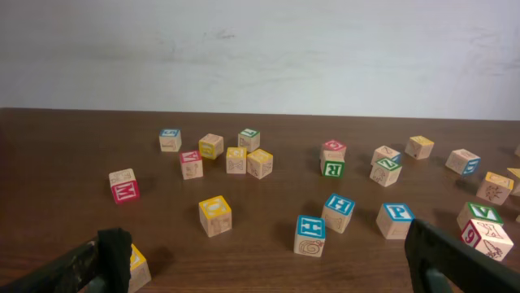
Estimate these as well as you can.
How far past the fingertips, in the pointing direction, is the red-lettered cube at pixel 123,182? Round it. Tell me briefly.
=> Still 0.21 m.
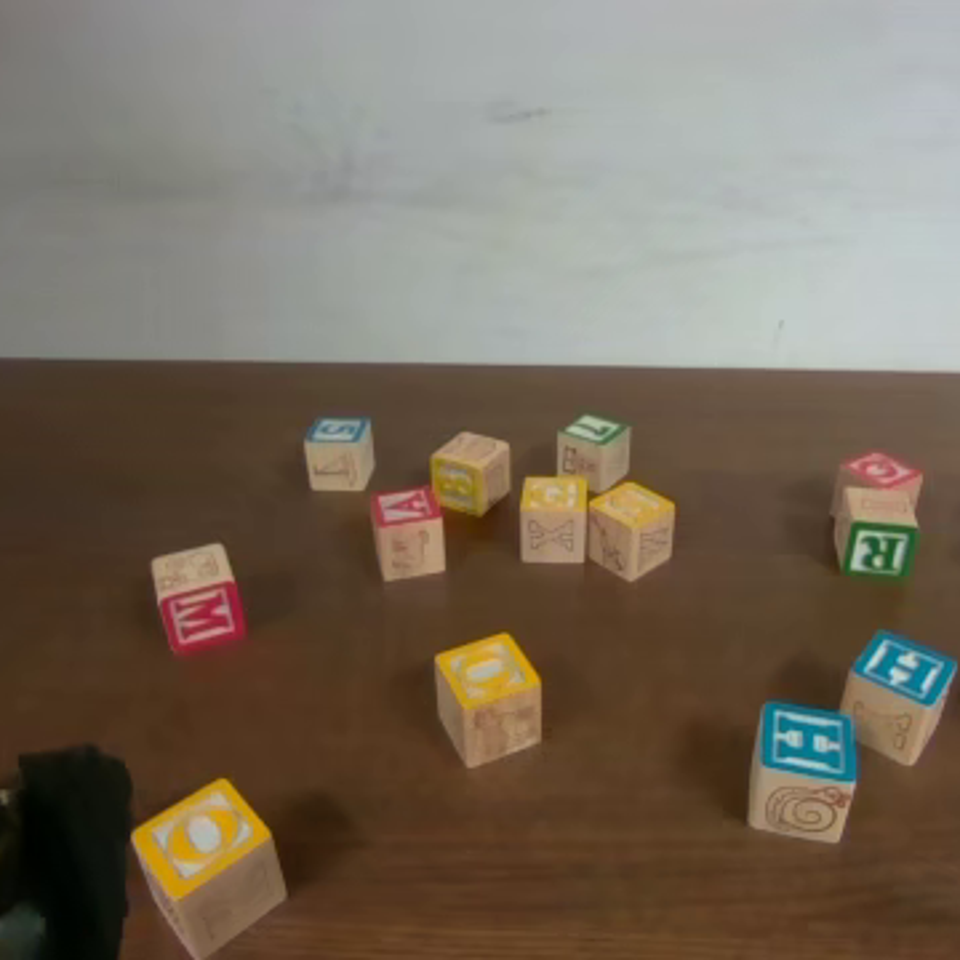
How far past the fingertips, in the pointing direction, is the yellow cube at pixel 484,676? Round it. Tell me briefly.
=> Still 0.18 m.
